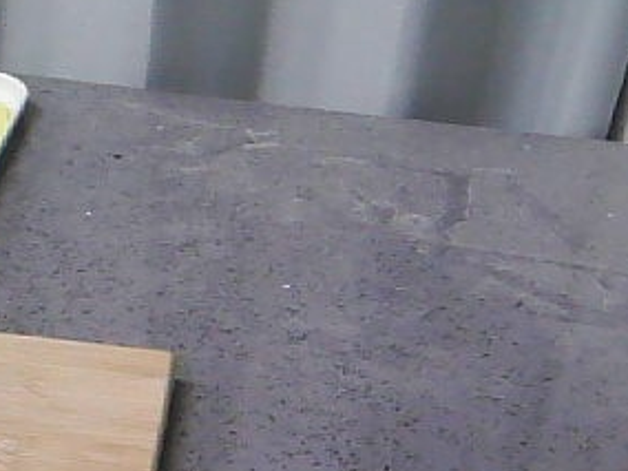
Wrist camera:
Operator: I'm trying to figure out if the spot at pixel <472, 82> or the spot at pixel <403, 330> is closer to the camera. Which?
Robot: the spot at pixel <403, 330>
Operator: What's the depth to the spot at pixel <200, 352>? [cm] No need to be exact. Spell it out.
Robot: forty-seven centimetres
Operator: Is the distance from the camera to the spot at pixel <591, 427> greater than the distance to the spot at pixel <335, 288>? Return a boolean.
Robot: false
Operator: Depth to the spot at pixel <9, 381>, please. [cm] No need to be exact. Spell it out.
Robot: forty centimetres
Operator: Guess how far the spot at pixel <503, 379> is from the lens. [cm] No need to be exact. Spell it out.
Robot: forty-eight centimetres
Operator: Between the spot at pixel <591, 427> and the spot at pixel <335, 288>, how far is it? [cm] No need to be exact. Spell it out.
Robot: fourteen centimetres
